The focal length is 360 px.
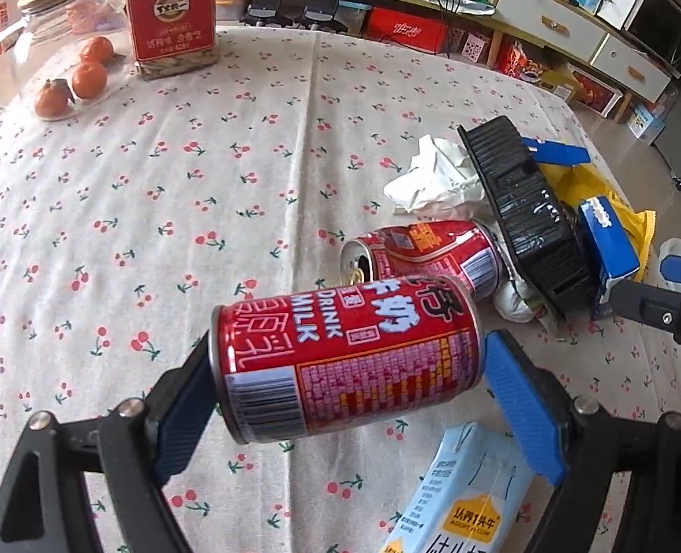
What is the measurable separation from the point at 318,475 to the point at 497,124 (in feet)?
0.730

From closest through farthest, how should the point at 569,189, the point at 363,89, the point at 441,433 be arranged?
1. the point at 441,433
2. the point at 569,189
3. the point at 363,89

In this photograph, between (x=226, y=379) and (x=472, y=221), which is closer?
(x=226, y=379)

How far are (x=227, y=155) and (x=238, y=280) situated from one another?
0.104 meters

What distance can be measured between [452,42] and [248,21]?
0.737 metres

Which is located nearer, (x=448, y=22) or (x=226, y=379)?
(x=226, y=379)

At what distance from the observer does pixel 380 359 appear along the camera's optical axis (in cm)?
9.8

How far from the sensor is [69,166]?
0.704 feet

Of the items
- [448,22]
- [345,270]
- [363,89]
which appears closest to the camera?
[345,270]

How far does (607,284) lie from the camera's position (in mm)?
170

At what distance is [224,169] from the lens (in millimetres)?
237

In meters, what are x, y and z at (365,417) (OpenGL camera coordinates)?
(0.007, -0.043, -0.102)

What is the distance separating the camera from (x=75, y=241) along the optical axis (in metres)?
0.189

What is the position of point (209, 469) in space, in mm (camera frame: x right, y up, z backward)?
(-65, -97, -149)

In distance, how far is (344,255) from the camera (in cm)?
20.7

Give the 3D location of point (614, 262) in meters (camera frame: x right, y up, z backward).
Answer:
(0.162, 0.004, -0.165)

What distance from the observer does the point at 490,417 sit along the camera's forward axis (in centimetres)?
18.8

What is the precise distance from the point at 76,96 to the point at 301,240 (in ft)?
0.917

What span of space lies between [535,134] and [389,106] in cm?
17.8

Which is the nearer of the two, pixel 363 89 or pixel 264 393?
pixel 264 393

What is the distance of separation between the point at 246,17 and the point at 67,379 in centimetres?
109.6

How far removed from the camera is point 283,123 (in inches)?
10.48

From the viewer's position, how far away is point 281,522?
142 millimetres
